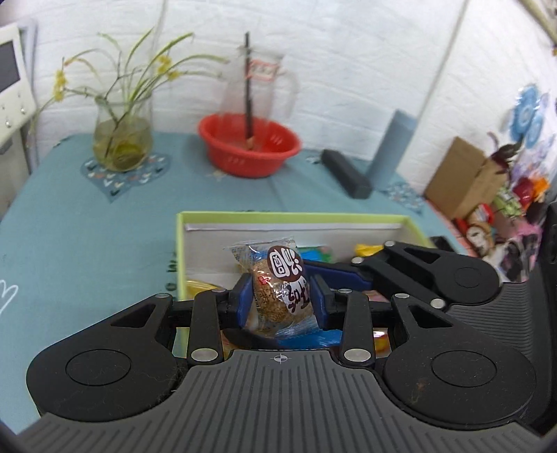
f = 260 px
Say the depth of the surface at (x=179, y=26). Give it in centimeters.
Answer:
~35.1 centimeters
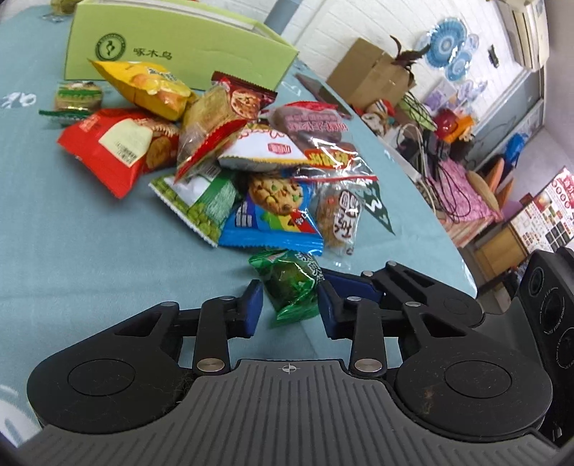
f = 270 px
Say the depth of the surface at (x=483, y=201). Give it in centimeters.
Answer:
~156.4 centimeters
